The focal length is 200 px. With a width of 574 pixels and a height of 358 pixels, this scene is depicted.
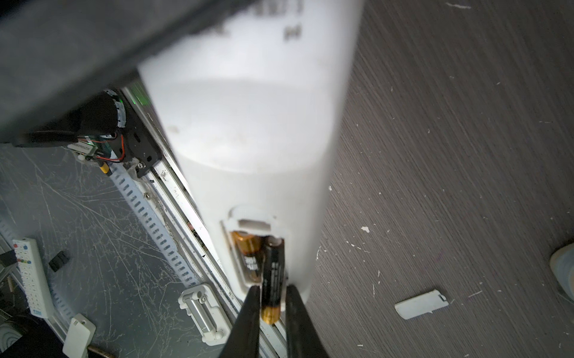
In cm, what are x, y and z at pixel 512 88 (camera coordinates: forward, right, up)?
(20.3, 24.1, 8.8)

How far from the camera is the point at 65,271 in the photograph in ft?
1.462

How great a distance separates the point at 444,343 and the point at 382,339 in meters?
0.080

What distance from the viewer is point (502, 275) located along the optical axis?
244mm

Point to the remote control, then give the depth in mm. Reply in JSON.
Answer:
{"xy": [255, 123], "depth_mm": 46}

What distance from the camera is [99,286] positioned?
42.9 centimetres

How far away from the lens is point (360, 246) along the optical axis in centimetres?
27.9

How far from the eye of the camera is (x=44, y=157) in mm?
380

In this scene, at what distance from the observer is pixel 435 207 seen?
245 millimetres

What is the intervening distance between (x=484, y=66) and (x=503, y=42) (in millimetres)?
22

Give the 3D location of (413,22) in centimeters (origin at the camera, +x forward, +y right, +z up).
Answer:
(20.9, 14.6, 15.5)

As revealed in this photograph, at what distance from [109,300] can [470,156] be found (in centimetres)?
66.8

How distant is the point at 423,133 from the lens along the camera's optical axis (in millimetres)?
230

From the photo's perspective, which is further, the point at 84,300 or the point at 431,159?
the point at 84,300

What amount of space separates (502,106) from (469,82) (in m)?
0.040

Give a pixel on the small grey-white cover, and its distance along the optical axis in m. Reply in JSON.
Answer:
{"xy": [420, 305], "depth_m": 0.271}

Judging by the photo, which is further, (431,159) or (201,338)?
(201,338)

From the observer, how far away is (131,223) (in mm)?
364

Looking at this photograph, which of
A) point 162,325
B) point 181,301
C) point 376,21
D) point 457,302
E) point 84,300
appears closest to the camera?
point 376,21
